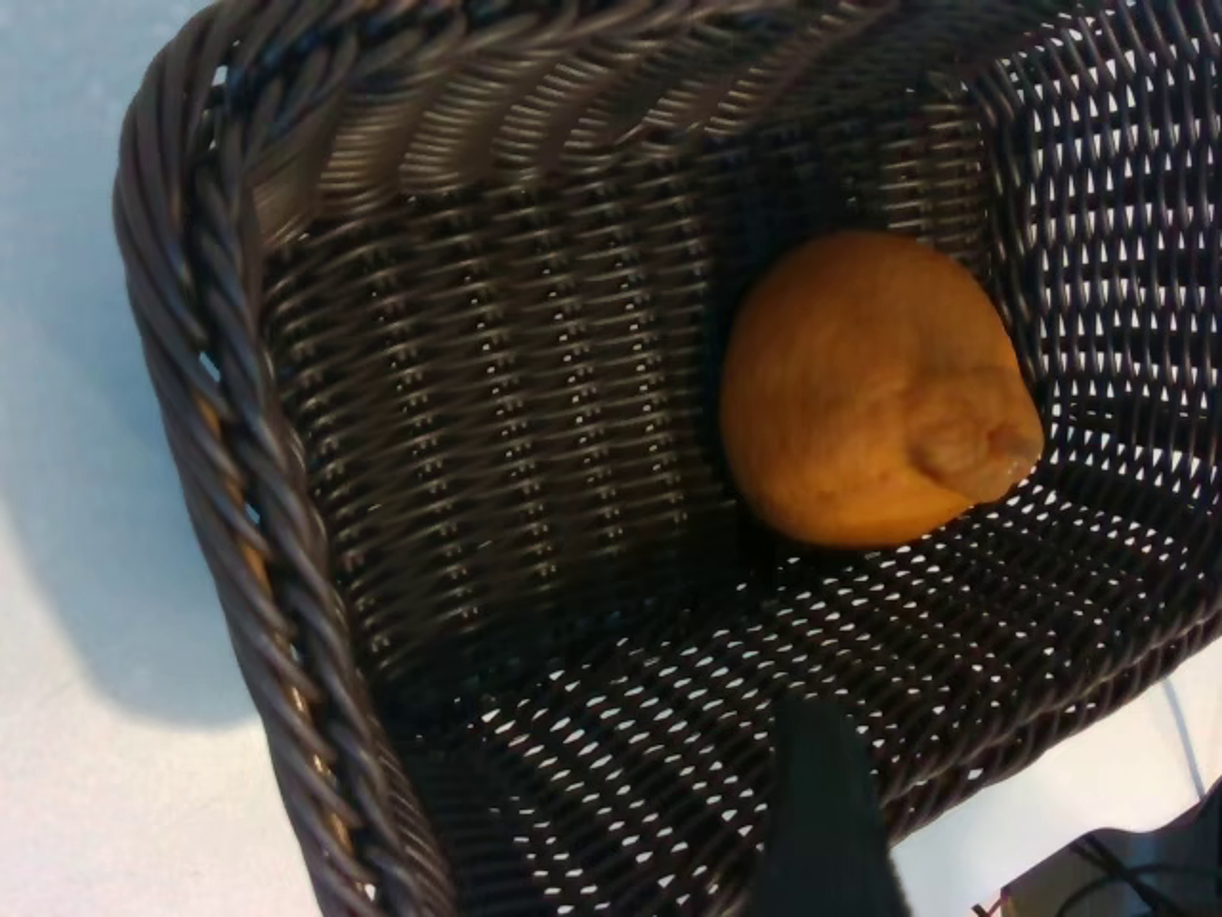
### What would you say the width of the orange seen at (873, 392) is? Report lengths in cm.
5.4

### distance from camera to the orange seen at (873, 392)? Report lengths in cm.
16.6

